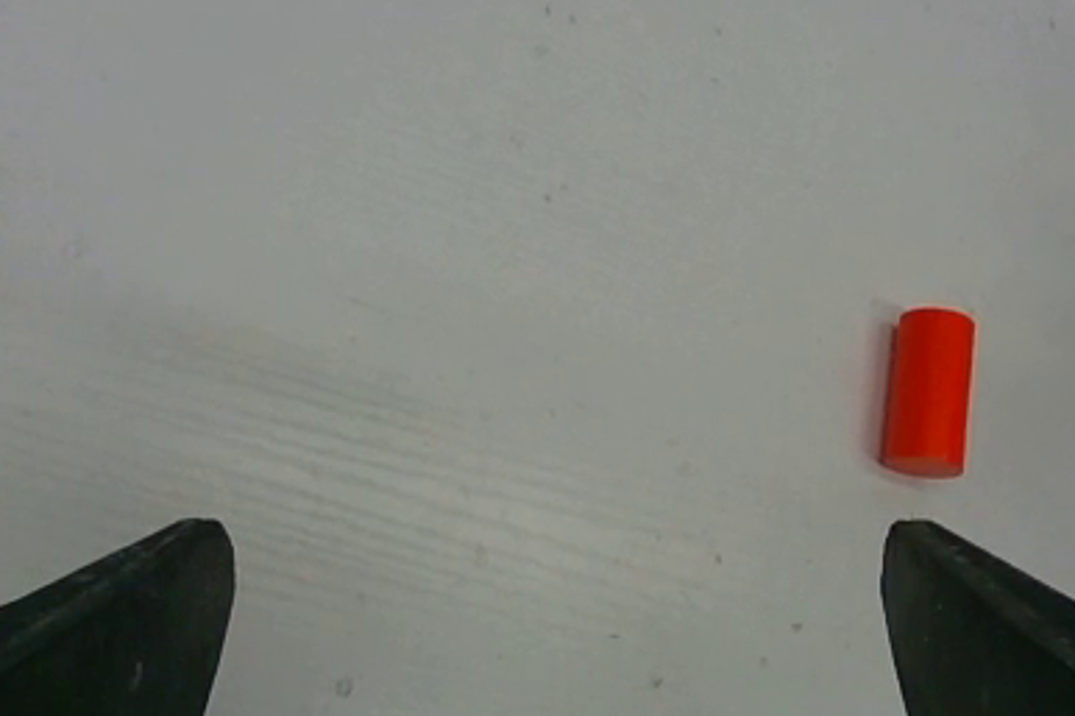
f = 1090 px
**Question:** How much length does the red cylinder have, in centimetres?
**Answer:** 5.4

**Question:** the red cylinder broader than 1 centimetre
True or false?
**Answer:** true

